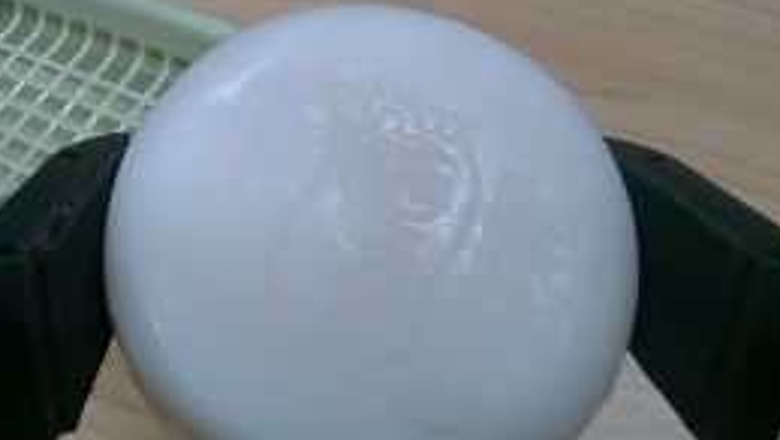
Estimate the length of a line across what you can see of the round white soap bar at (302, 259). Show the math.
Real span ~ 6.1 cm
Opposite edges: (106, 259), (633, 259)
Span in pixels = 633 - 106 = 527 px
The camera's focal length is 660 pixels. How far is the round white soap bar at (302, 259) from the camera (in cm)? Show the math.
Depth = focal length * real span / span in pixels = 660 * 6.1 / 527 = 7.6 cm
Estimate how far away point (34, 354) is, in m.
0.069
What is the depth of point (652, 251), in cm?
8.3
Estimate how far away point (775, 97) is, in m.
0.200
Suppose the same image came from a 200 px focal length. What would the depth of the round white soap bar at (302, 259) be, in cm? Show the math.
Depth = focal length * real span / span in pixels = 200 * 6.1 / 527 = 2.3 cm
